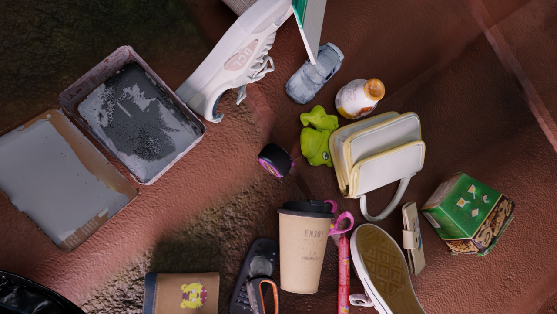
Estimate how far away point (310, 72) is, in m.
0.678
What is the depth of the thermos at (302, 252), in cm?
63.8
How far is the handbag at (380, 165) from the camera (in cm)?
69.3
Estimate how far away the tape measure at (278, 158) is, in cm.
65.7
